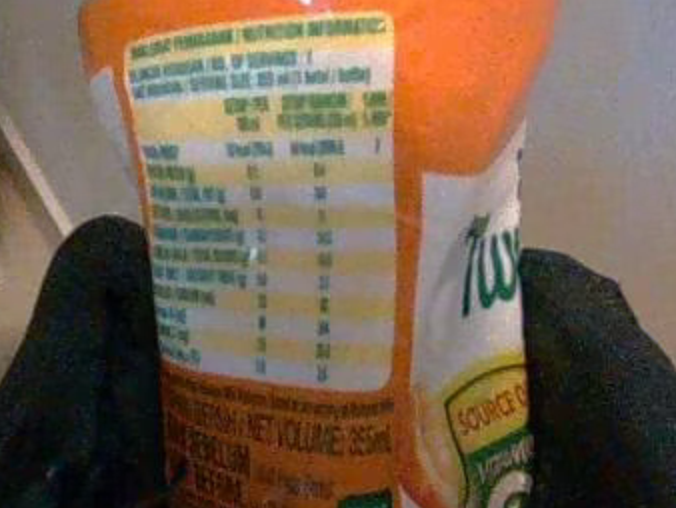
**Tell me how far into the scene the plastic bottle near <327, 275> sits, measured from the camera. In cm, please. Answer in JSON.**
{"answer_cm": 7}

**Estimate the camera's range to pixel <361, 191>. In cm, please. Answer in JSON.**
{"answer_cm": 6}

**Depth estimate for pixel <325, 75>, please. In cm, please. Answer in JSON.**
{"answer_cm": 6}

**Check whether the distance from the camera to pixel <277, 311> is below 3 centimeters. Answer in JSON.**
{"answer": false}

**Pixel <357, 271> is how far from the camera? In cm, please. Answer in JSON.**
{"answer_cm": 7}

